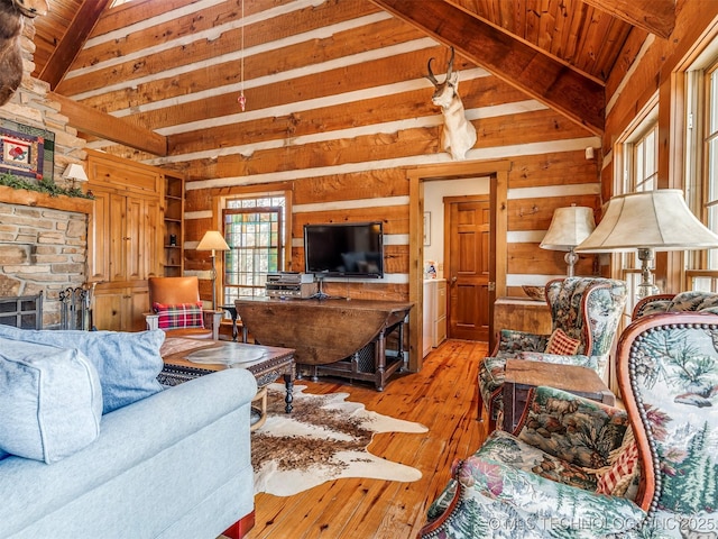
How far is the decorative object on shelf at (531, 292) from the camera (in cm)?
324.2
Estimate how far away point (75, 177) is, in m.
3.984
